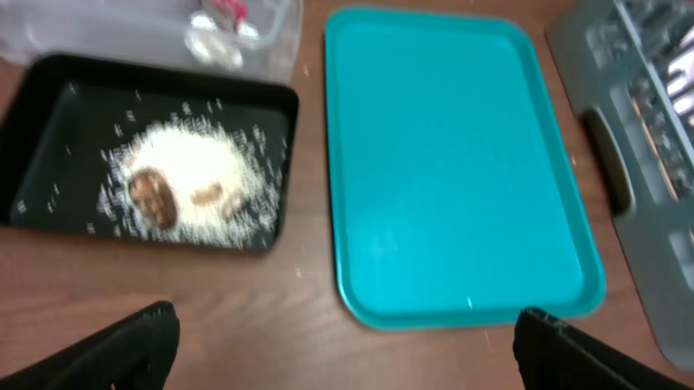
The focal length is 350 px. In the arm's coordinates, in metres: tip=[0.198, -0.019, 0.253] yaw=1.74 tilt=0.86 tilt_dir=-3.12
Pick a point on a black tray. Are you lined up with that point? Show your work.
Black tray: pixel (80, 91)
Going straight down, the gripper lands at: (299, 333)
Offset right in the picture ≈ -0.254 m
Offset up in the picture ≈ 0.244 m
Picture right, in the arm's axes = (cos(yaw), sin(yaw)) = (cos(1.74), sin(1.74)) = (-0.168, 0.986)
Picture up, in the arm's axes = (-sin(yaw), cos(yaw)) = (-0.986, -0.168)
Move = offset right × picture right + offset up × picture up = -0.254 × (-0.168, 0.986) + 0.244 × (-0.986, -0.168) = (-0.198, -0.291) m
Target = tip + move = (0.198, -0.019) + (-0.198, -0.291) = (0.000, -0.310) m
Distance to move = √((-0.198)² + (-0.291)²) = 0.352 m
Lined up (within 0.02 m)? 0.352 ≥ 0.02, so no
